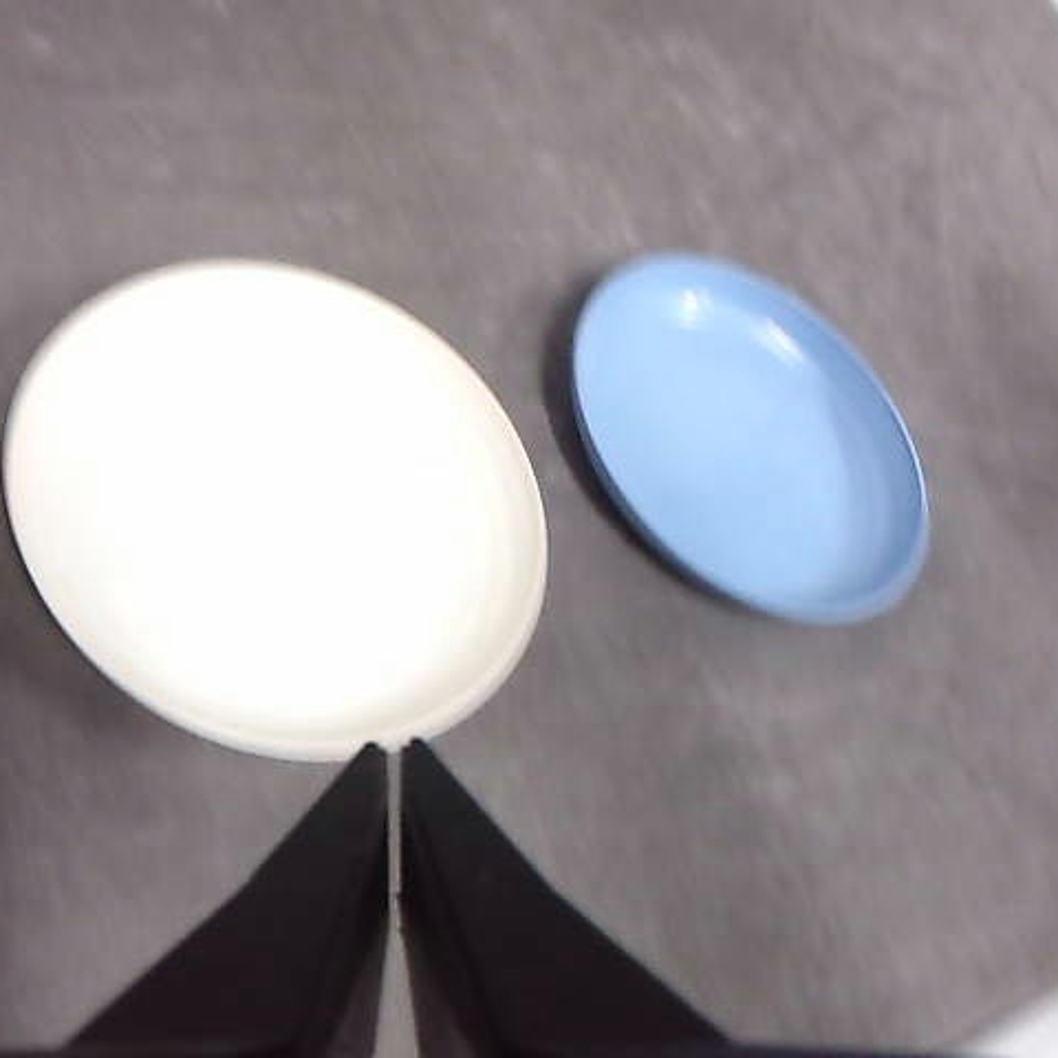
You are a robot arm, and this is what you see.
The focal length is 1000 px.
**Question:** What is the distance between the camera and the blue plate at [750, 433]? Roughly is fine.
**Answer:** 51 cm

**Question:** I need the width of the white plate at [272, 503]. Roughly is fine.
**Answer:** 20 cm

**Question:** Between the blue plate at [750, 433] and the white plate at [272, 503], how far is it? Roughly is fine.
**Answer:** 26 cm

